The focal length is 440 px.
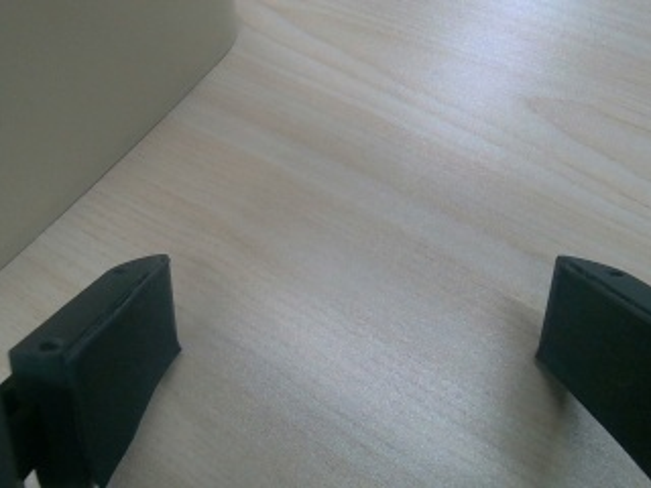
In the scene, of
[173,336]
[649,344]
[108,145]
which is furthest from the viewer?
[108,145]

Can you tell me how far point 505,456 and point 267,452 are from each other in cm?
4.9

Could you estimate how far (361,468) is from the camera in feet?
0.29

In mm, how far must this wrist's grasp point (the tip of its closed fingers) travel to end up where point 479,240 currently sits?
35

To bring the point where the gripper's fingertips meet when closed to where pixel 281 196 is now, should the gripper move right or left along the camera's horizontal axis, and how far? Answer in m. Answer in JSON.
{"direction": "left", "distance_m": 0.019}

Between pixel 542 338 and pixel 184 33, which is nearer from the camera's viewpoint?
pixel 542 338

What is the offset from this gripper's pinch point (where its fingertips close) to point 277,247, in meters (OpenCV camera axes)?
(-0.019, -0.008, 0.001)

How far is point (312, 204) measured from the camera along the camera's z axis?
0.12 meters

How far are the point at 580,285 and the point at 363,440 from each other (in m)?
0.05

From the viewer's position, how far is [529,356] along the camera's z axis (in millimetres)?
102

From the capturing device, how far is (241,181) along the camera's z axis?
0.12m

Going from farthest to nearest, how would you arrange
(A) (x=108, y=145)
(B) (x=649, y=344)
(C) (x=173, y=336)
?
(A) (x=108, y=145)
(C) (x=173, y=336)
(B) (x=649, y=344)

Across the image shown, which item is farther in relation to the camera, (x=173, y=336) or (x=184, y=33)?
(x=184, y=33)

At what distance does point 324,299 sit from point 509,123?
3.16 inches

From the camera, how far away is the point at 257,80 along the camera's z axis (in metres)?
0.14

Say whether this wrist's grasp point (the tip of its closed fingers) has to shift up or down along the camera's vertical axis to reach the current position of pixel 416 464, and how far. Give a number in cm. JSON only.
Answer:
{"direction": "down", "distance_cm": 3.7}

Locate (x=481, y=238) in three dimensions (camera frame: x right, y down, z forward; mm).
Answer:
(40, -1, 116)

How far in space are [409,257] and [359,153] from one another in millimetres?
35

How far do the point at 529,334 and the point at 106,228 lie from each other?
0.11 metres

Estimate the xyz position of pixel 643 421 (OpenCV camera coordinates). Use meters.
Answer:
(0.046, 0.026, 0.065)

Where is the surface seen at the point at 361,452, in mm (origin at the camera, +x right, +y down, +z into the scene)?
(7, 43, 92)

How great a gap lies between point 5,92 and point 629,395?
0.13 m

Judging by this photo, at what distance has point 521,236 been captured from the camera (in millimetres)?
116

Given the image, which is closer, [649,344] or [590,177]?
[649,344]

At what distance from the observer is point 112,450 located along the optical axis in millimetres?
67

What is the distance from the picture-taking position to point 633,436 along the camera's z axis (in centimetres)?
6.7

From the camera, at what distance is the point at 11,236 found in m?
0.11
